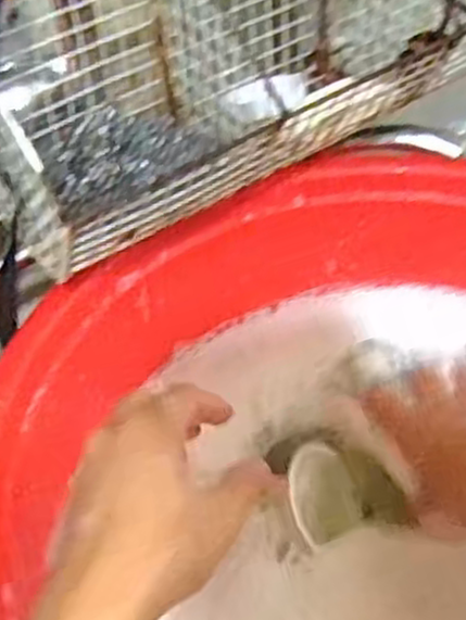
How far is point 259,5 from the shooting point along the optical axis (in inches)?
20.61

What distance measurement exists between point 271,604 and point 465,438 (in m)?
0.14

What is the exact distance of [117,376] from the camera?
530 millimetres

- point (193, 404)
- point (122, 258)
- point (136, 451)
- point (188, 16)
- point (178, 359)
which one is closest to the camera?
point (136, 451)

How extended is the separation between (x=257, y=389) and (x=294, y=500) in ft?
0.30

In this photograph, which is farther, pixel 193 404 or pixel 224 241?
pixel 224 241

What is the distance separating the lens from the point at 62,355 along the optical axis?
487 millimetres

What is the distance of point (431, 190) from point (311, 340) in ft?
0.42

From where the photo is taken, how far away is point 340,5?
0.54 meters

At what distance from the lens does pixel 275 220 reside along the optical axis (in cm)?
56.7

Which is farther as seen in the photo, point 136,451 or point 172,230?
point 172,230

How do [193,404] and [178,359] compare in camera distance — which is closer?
[193,404]

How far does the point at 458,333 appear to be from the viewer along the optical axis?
58.3cm

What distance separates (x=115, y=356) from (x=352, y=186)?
193 millimetres

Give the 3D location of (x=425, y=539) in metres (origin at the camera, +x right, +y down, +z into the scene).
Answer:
(0.112, 0.134, 0.495)

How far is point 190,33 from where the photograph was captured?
45.8cm

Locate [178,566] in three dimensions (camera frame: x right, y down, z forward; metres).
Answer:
(-0.021, 0.100, 0.330)

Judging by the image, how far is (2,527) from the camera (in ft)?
1.37

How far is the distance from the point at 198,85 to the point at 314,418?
22.0 centimetres

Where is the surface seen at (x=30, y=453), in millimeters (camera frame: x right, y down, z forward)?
(-109, 77, 457)

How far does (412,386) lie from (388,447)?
5.7cm

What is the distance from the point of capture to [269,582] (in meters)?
0.48

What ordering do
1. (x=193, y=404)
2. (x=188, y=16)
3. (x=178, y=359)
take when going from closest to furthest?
(x=193, y=404), (x=188, y=16), (x=178, y=359)
